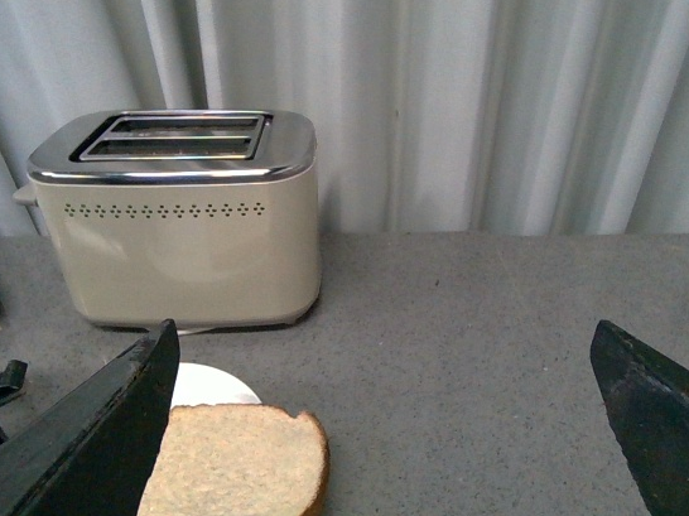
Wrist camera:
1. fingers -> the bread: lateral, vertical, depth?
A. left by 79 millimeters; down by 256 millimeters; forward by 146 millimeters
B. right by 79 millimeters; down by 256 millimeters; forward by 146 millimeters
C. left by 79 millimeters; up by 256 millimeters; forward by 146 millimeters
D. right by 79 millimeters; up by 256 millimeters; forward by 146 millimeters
A
